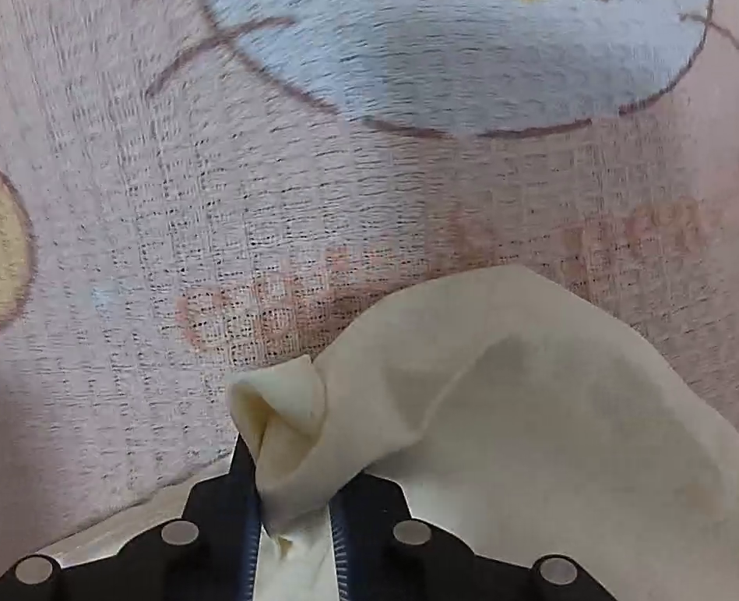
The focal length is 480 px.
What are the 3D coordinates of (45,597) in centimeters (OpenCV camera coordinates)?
(-4.7, 4.6, 5.0)

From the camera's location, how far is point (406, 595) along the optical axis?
6.8 centimetres

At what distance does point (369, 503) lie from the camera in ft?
0.293

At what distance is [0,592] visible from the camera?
0.047 m

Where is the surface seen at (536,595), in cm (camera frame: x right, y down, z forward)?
(2.9, 4.8, 6.5)

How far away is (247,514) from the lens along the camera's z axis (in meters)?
0.082

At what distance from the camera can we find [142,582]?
5.8cm

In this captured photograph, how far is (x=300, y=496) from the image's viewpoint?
3.65 inches

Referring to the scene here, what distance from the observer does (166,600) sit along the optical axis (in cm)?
5.7

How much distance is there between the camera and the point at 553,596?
6.2 centimetres

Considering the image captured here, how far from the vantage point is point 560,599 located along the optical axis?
2.42 inches
